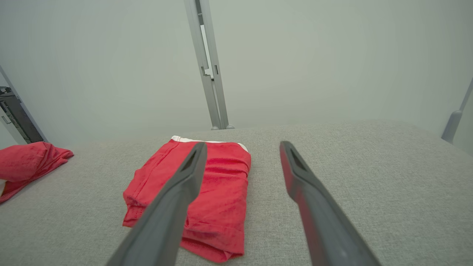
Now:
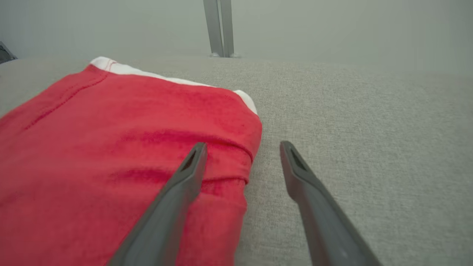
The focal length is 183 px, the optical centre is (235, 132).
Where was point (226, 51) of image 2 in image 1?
[223, 124]
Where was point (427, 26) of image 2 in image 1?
[352, 92]
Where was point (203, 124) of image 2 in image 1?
[226, 156]
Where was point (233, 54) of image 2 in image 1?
[228, 125]
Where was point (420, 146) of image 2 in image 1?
[329, 157]
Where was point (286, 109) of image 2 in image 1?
[263, 150]
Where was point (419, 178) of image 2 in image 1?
[327, 169]
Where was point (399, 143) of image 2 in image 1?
[319, 157]
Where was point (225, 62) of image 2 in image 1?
[226, 132]
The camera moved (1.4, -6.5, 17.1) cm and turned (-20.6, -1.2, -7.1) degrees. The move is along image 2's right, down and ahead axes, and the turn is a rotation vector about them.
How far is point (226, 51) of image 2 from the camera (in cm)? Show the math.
Match in image 1: (223, 124)
Lens distortion: small
Corrected for the turn = (223, 124) rotated by (20.6, 1.2, 7.1) degrees = (232, 53)
Parallax in x = 232 - 226 = 6 px, too small to triangulate
Estimated depth ~ 59.2 cm
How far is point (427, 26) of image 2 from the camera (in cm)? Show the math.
Match in image 1: (352, 92)
Lens distortion: too large to triangulate
Estimated depth ~ 42.8 cm
